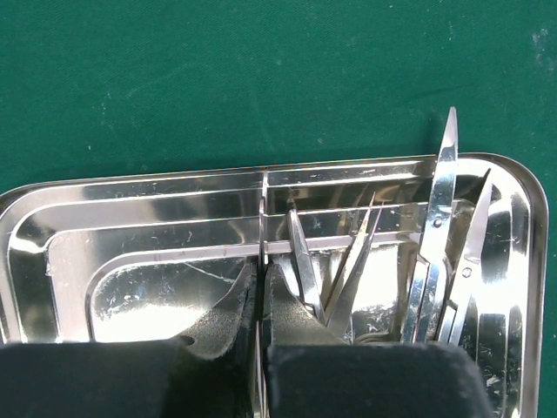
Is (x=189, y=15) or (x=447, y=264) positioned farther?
(x=447, y=264)

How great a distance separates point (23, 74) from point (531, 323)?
9.94 inches

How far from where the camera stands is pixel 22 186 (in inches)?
5.43

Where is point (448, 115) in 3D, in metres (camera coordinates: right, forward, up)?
(0.070, 0.144, 0.041)

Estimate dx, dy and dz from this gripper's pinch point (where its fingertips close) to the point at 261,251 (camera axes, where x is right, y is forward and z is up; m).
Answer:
(-0.002, 0.001, 0.007)

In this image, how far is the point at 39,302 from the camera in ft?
0.49

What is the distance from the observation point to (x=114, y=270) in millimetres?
150

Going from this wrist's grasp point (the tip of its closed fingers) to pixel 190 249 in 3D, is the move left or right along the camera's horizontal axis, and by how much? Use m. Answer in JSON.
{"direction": "left", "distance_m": 0.034}

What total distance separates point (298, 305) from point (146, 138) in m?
0.10

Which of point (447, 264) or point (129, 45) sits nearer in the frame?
point (129, 45)

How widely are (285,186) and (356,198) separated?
32 mm

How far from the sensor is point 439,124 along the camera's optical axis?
14.9cm

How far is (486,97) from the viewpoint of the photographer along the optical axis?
5.82 inches

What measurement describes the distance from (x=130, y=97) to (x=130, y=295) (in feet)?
0.28

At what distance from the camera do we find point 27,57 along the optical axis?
5.29 inches

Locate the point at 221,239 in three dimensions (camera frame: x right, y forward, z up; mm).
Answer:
(-28, 151, -12)

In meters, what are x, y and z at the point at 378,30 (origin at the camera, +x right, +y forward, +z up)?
(0.039, 0.141, 0.076)

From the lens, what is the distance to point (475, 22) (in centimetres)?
14.3

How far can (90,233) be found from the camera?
14.7cm

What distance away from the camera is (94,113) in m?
0.14

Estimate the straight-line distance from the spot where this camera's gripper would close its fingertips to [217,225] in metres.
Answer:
0.03

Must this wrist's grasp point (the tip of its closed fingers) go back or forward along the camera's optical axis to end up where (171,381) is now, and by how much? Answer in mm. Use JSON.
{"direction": "back", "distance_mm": 115}

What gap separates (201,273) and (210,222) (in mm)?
23

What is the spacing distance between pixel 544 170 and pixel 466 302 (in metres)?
0.07
